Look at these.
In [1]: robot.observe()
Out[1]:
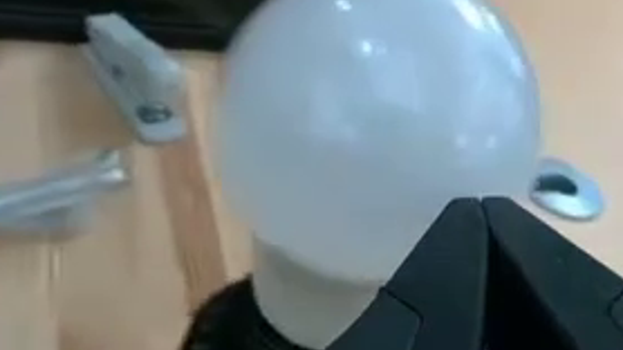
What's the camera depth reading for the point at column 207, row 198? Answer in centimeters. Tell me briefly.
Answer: Looks like 50.2 centimetres.
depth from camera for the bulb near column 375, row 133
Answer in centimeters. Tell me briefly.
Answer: 12.6 centimetres or so.
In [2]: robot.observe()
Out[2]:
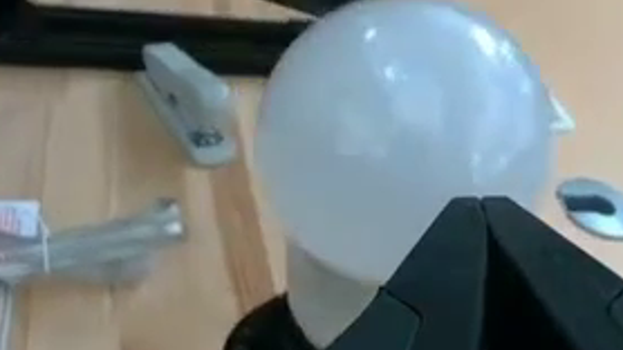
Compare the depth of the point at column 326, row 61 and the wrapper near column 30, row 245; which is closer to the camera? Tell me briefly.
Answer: That's the point at column 326, row 61.
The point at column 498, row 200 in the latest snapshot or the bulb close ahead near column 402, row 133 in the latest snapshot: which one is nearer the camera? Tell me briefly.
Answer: The point at column 498, row 200 in the latest snapshot is in front.
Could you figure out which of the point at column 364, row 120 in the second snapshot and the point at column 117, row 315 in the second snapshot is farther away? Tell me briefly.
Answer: The point at column 117, row 315 in the second snapshot is deeper.
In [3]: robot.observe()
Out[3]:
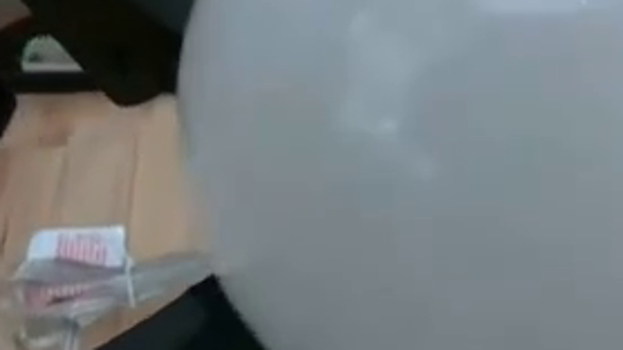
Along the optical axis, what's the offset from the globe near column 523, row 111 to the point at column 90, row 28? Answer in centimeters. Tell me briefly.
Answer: Close to 8.1 centimetres.
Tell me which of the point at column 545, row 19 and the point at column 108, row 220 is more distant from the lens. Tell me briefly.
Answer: The point at column 108, row 220 is more distant.
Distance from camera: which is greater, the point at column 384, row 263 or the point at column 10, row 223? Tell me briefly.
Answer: Looks like the point at column 10, row 223.
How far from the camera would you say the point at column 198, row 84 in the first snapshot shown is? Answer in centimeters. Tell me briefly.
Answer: Close to 59.6 centimetres.
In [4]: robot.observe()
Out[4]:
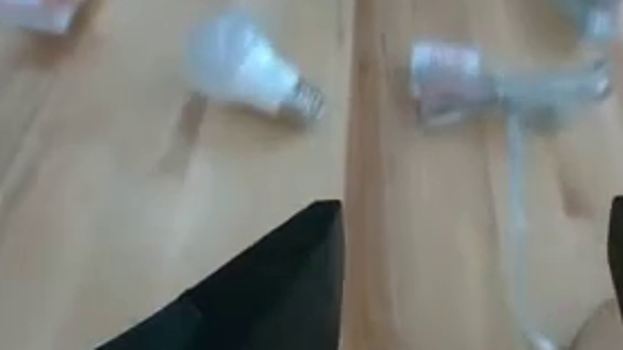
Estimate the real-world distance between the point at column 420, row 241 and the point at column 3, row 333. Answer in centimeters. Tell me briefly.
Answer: 21.1 centimetres or so.
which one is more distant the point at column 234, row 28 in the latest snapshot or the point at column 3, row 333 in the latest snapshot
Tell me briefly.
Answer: The point at column 234, row 28 in the latest snapshot.
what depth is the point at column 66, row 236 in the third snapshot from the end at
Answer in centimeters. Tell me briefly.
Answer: Close to 46.4 centimetres.
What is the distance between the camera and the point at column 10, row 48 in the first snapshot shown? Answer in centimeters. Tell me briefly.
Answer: Approximately 58.3 centimetres.
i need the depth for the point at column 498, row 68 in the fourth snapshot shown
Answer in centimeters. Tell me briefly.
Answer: 53.2 centimetres from the camera.
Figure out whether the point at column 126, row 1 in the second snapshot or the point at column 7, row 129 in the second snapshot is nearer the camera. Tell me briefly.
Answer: The point at column 7, row 129 in the second snapshot is closer to the camera.
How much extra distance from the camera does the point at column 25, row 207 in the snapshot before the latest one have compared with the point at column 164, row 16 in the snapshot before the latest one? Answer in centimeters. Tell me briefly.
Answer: That's about 35.7 centimetres.
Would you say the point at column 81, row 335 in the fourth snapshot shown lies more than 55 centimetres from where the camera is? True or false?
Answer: False.
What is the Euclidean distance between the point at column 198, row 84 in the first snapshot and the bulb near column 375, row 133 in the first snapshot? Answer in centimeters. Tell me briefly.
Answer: 48.5 centimetres
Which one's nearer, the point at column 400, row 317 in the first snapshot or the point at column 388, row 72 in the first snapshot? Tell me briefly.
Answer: Looks like the point at column 400, row 317 in the first snapshot.
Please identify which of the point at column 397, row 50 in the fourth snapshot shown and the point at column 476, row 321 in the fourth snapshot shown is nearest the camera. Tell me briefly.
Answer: Looks like the point at column 476, row 321 in the fourth snapshot shown.
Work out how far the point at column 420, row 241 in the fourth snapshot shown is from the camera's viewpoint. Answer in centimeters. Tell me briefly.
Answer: Close to 42.1 centimetres.
